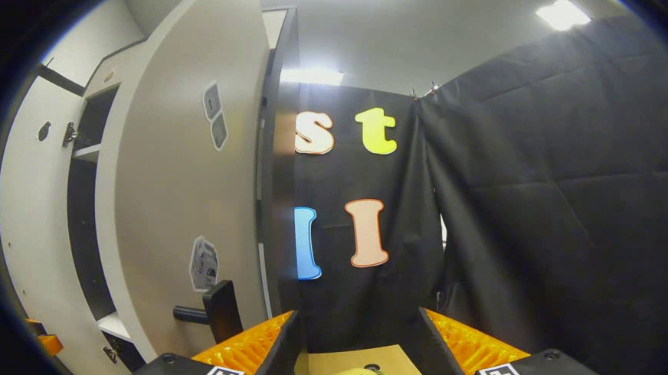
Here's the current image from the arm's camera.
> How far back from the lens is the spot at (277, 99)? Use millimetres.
311 millimetres
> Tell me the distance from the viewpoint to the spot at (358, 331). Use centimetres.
83.9 centimetres
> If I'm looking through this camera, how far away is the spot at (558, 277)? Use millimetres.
405 millimetres
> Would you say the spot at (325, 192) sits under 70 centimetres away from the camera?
No
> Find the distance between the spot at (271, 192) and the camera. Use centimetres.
29.5 centimetres
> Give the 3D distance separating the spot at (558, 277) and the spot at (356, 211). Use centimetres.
77.4 centimetres
